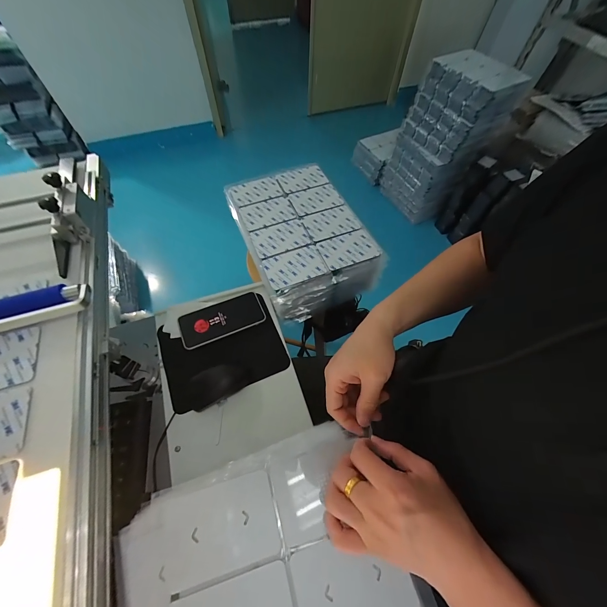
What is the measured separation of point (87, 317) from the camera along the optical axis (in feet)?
1.261

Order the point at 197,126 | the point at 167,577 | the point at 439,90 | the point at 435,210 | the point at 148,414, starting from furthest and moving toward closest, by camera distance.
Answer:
the point at 197,126 → the point at 435,210 → the point at 439,90 → the point at 148,414 → the point at 167,577

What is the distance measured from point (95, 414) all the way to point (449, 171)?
5.089ft

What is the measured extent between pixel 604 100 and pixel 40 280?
1.897m

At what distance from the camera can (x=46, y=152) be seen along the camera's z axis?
1.970m

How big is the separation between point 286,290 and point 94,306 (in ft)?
0.996

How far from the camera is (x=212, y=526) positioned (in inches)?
11.47

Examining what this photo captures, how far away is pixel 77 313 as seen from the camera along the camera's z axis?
37.9 centimetres

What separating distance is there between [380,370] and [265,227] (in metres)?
0.411

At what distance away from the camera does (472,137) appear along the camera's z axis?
45.53 inches

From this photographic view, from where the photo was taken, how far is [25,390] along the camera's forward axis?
1.087ft

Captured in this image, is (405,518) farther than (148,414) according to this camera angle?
No

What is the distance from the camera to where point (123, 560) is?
283 millimetres

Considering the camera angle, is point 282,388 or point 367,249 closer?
point 282,388

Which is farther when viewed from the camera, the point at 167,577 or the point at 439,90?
the point at 439,90

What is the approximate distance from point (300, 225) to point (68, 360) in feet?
1.530

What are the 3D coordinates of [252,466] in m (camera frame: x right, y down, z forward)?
(-0.062, 0.198, 0.330)

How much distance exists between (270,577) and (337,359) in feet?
0.755

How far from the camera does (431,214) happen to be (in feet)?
5.109

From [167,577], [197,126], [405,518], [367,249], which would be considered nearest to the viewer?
[405,518]

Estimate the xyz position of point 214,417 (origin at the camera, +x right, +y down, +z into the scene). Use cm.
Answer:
(-15.3, 19.7, 47.0)

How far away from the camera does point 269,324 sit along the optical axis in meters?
0.546

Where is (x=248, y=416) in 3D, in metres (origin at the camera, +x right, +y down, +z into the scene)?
(-0.096, 0.197, 0.475)
